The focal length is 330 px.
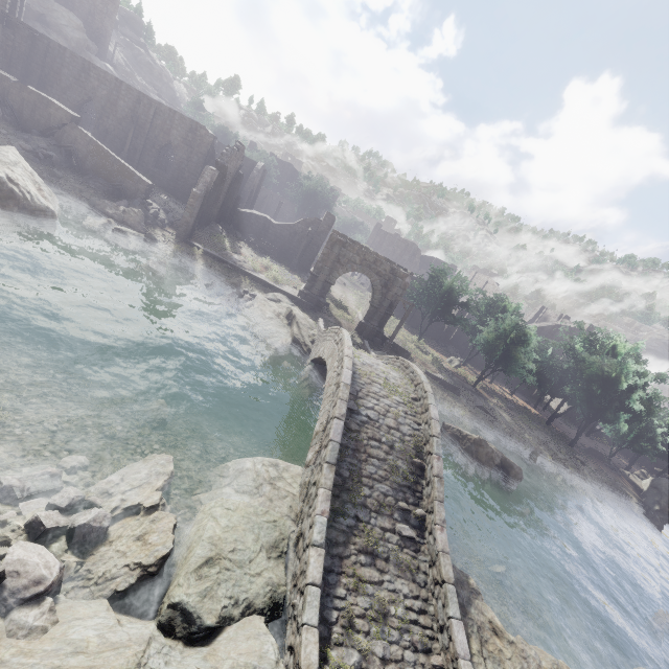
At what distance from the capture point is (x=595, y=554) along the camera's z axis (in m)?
21.7

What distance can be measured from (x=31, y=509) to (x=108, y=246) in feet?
59.3

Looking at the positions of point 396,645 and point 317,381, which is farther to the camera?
point 317,381

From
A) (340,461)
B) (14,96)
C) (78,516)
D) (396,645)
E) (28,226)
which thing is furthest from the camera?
(14,96)

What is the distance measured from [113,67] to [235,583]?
246 ft

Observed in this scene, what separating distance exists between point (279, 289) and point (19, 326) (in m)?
16.4

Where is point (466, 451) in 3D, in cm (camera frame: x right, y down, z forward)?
(821, 724, 2077)

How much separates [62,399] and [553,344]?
42.1 meters

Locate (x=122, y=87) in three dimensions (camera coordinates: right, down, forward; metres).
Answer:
(-19.61, -22.90, 30.98)

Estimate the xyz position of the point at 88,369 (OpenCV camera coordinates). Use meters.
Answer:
(-8.96, 1.27, 12.17)

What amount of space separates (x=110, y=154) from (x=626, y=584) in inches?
1765

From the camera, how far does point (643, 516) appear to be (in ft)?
109

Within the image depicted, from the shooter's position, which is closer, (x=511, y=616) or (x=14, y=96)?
(x=511, y=616)

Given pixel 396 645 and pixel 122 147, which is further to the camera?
pixel 122 147

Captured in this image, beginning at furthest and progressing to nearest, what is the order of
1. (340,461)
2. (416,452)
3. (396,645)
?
(416,452)
(340,461)
(396,645)

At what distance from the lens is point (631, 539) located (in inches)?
1075

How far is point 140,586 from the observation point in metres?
6.44

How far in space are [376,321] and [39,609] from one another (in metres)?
24.9

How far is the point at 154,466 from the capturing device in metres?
8.78

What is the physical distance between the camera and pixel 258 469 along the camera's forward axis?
10.3 meters

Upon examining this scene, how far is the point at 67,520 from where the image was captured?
6.75m

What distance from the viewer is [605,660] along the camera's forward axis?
14.0m

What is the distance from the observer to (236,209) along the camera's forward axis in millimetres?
35500
